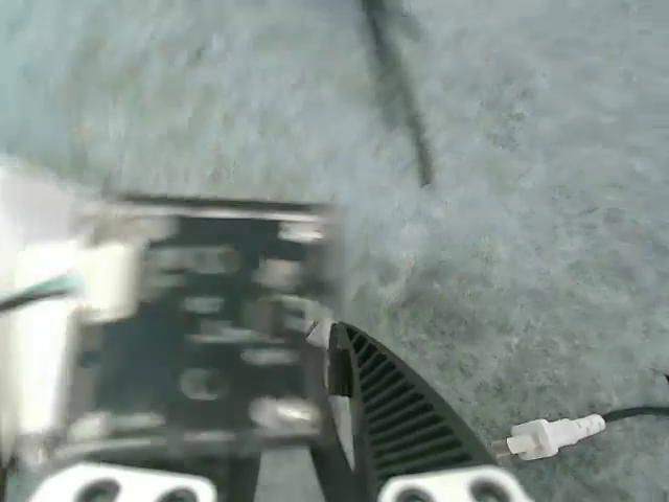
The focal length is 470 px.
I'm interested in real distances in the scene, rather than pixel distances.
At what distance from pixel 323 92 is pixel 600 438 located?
213mm

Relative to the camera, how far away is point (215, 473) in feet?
0.259

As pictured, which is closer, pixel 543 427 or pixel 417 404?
pixel 417 404

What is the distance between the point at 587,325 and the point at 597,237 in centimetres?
4.6

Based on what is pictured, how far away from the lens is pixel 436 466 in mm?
81

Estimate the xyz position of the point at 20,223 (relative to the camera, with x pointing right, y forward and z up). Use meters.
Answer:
(-0.140, 0.216, 0.010)

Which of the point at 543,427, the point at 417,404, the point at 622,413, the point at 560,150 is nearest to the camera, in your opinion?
the point at 417,404

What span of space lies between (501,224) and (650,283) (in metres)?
0.081

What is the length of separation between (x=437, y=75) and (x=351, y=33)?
0.052 metres

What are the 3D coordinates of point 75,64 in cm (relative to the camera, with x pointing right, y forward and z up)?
(-12.7, 23.8, 9.0)

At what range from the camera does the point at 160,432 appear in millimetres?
86

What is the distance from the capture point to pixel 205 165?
231 millimetres

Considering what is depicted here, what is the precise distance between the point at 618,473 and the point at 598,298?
3.13 inches

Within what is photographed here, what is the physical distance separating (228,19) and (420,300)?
17.8 cm

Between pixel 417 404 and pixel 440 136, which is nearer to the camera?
pixel 417 404

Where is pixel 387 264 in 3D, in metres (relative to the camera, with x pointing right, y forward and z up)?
(0.028, 0.228, -0.009)

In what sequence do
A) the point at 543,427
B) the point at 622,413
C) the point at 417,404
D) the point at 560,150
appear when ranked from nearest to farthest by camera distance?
the point at 417,404, the point at 543,427, the point at 622,413, the point at 560,150

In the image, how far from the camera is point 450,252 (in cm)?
23.3

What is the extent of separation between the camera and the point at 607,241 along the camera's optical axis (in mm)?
244

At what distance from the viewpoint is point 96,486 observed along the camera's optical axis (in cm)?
7.2

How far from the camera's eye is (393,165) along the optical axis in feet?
0.794

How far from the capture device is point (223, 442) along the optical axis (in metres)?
0.086

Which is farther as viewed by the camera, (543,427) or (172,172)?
(172,172)
